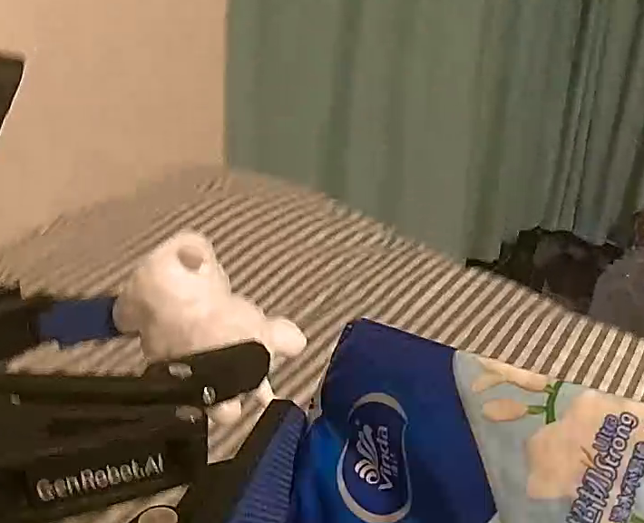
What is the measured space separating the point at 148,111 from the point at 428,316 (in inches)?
23.02

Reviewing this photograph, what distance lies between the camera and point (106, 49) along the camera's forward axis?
79.8cm

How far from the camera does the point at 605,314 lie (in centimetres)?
166.3

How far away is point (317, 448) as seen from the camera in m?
0.12

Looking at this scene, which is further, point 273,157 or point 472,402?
point 273,157

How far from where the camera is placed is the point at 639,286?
1.55 meters

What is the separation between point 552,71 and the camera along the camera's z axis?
1.91m

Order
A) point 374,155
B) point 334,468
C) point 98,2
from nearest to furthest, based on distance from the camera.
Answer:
1. point 334,468
2. point 98,2
3. point 374,155

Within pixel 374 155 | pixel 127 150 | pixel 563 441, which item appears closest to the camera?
pixel 563 441

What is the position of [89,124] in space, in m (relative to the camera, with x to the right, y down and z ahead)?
(-0.384, -0.211, 0.827)

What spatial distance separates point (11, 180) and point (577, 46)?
2048mm

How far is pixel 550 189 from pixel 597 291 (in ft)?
2.17

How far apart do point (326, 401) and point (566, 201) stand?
2362mm

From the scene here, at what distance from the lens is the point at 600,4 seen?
5.989 ft

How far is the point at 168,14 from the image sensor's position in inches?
33.40

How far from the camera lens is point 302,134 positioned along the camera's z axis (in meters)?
1.22

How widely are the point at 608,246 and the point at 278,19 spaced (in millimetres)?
1773

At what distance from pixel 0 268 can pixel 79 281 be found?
159mm

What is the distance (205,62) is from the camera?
940mm

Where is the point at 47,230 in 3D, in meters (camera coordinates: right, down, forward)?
(-0.439, -0.047, 0.805)

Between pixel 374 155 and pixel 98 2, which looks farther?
pixel 374 155

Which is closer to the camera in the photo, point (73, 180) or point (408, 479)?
point (408, 479)

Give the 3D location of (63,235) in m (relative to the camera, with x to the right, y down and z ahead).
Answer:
(-0.396, -0.038, 0.780)
